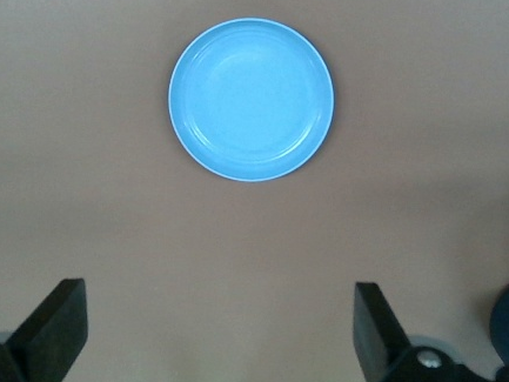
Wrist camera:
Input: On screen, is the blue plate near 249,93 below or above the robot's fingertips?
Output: Above
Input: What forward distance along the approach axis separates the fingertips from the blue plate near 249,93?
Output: 41.4 cm
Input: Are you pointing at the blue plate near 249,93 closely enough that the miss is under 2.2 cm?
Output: No
